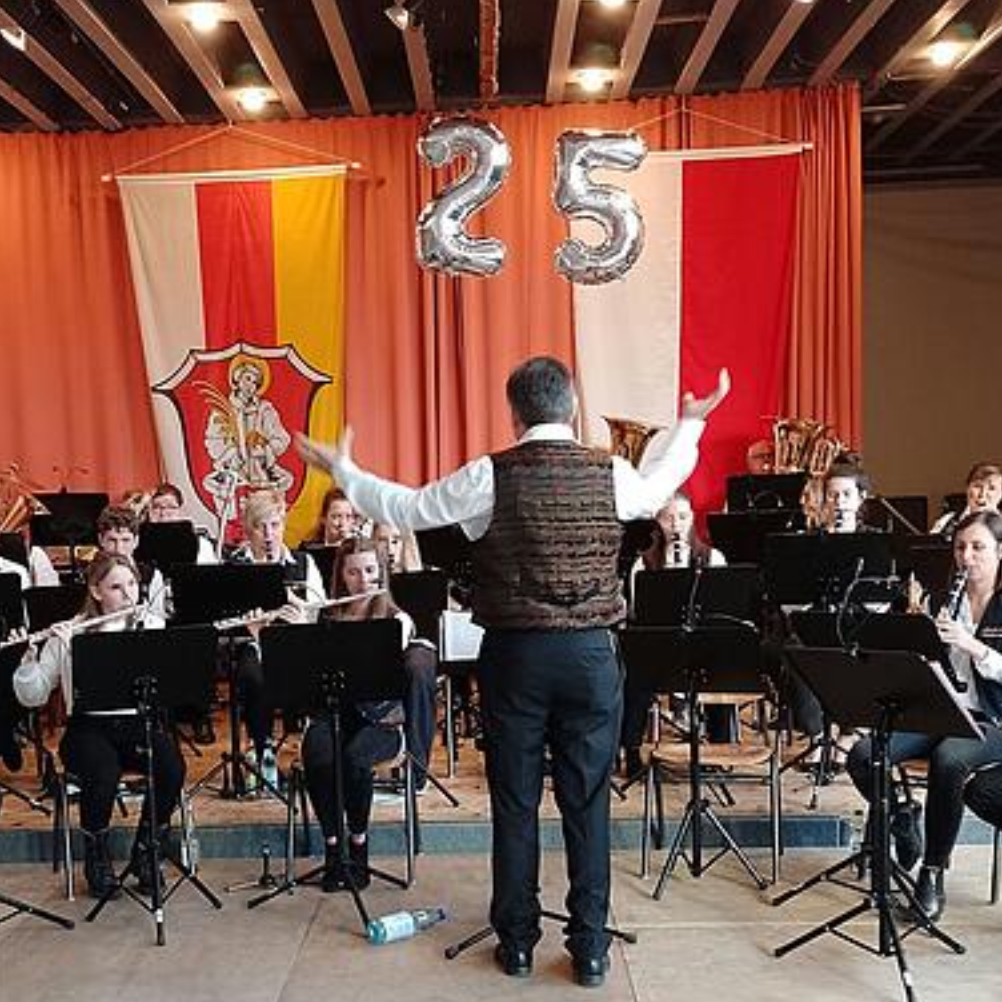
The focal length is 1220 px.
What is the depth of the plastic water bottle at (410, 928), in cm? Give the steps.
Edges: (366, 935), (446, 911)
True size ≈ 27.4 cm
Size in the image = √((446 - 366)² + (935 - 911)²) = 84 px
Distance = focal length × true size / size in the image = 1220 × 27.4 / 84 = 398.0 cm
